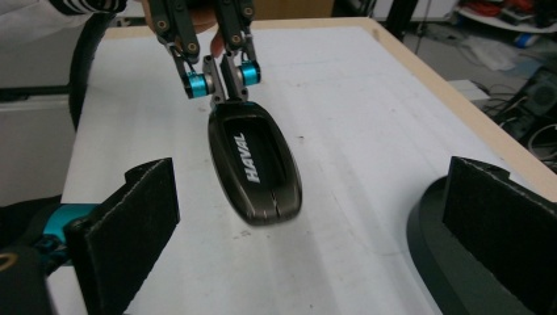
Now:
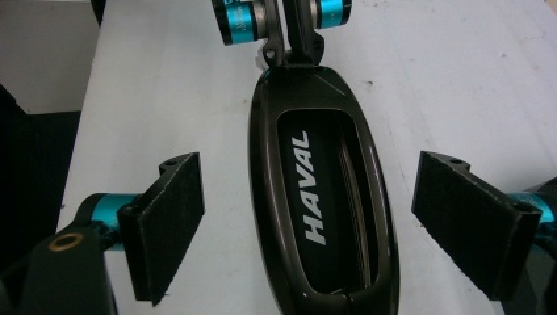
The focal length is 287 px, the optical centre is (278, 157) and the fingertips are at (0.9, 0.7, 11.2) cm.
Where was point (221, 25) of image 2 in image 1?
[186, 88]
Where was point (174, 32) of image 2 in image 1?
[143, 115]
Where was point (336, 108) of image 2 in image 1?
[257, 115]
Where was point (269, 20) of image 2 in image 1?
[215, 82]
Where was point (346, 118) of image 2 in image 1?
[264, 124]
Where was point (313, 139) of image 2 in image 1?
[247, 137]
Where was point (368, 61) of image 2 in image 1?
[298, 122]
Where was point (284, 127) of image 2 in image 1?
[229, 131]
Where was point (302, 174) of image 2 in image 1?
[242, 151]
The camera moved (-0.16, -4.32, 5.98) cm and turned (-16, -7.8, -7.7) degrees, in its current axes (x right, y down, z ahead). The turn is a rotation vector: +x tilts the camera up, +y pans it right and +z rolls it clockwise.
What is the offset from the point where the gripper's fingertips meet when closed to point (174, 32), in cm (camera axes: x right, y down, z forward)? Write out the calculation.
Same point in image 1: (143, 115)
Lens distortion: small
Corrected for the turn = (143, 115) rotated by (16, 7.8, 7.7) degrees = (191, 16)
Disparity in x = 191 - 174 = 17 px
Pixels from centre = 191 - 278 = -87 px
Depth = (focal length × move right - pixels from centre × move ahead) / disparity = (287 × (-0.16) - (-87) × 5.98) / 17 = (-45.92 - (-520.26)) / 17 = 474.34 / 17 = 27.9 cm
Right of the camera ≈ -10.2 cm
Down from the camera ≈ -12.3 cm
From the fingertips = (right, down, depth) - fingertips = (-10.2, -12.3, 27.9) - (0.9, 0.7, 11.2) = (-11.1, -13.0, 16.7) cm
Between the fingers? no
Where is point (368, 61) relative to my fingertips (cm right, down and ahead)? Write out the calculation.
Same point in image 1: (298, 122)
Lens distortion: small, but there's too little parallax to triangulate reliably
Depth by eye ≈ 28.4 cm
Right of the camera = (x - centre x) × depth / focal length = (368 - 278) × 28.4 / 287 = 8.9 cm
Down from the camera = (y - centre y) × depth / focal length = (61 - 157) × 28.4 / 287 = -9.5 cm
From the fingertips = (right, down, depth) - fingertips = (8.9, -9.5, 28.4) - (0.9, 0.7, 11.2) = (8.0, -10.2, 17.2) cm
Between the fingers? no
